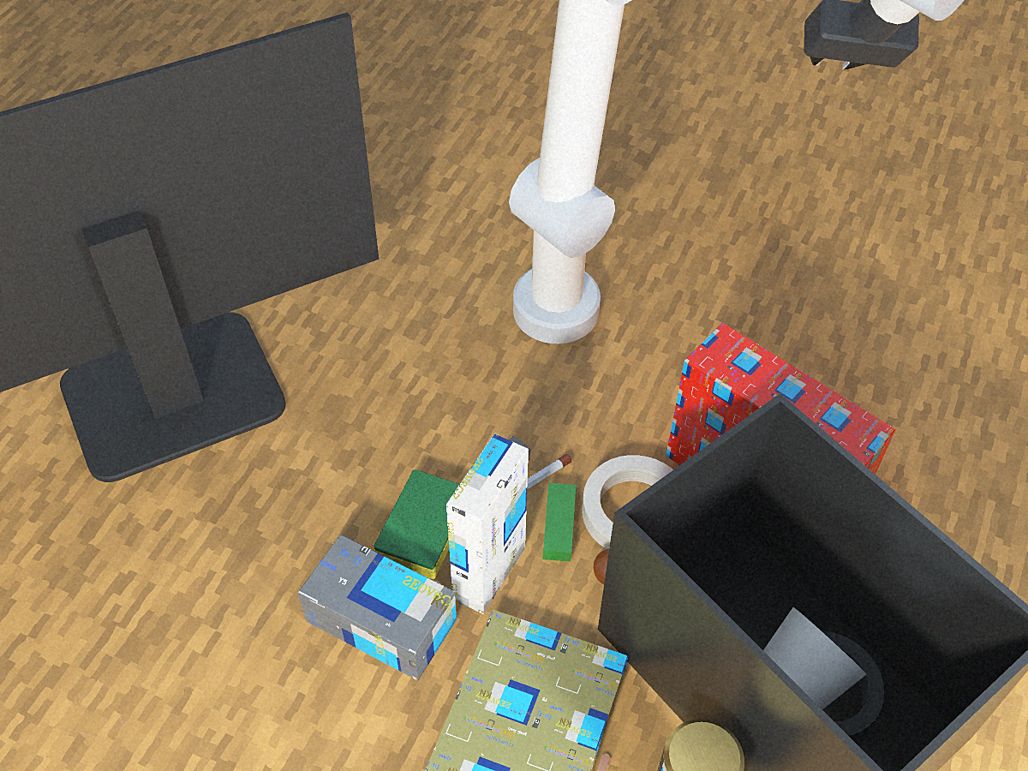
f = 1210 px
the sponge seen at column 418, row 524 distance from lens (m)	1.22
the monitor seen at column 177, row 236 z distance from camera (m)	1.18
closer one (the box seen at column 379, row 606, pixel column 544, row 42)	box seen at column 379, row 606
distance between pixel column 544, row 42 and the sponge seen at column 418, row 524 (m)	0.83
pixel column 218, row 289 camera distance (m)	1.26
